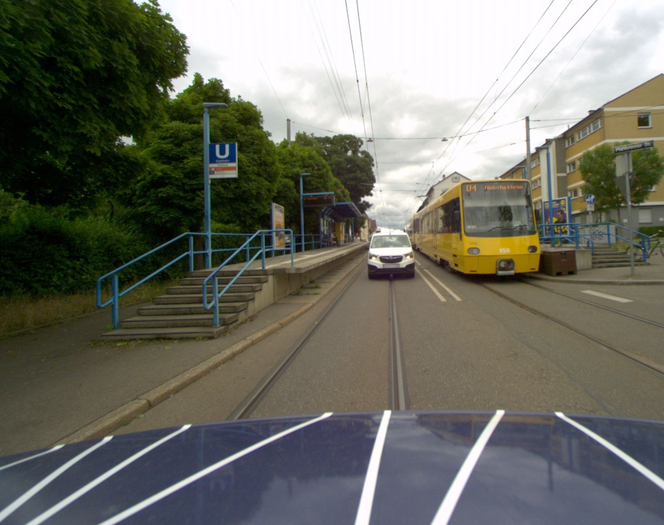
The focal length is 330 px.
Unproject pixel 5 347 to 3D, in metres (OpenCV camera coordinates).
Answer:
(-5.24, 1.37, 6.62)

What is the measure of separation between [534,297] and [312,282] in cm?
710

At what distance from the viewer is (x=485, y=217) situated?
48.0 feet

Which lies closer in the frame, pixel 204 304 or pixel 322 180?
pixel 204 304

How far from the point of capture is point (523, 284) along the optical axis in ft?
32.8

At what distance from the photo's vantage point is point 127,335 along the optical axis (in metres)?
6.24

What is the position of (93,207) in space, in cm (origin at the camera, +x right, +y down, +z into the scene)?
(-526, -126, 856)

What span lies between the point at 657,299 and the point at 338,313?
7.26 m

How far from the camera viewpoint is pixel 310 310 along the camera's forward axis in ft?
26.2

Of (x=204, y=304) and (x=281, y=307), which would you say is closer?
(x=204, y=304)

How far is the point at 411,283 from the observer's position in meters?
11.5

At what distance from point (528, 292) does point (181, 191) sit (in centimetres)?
1070

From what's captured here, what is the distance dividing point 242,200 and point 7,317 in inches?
241

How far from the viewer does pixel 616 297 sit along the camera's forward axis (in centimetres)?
707

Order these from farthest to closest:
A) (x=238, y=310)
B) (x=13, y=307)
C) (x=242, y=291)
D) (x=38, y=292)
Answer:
(x=38, y=292), (x=13, y=307), (x=242, y=291), (x=238, y=310)

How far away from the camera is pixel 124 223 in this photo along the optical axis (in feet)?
40.2

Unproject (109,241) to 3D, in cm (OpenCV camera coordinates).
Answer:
(-596, -62, 1041)

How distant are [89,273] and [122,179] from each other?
3169 millimetres

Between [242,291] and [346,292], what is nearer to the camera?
[242,291]

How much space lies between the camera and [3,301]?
8.03m

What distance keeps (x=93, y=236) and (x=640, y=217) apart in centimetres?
3579

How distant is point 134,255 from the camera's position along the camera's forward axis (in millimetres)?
11039

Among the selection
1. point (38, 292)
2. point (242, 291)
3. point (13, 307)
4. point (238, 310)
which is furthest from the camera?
point (38, 292)
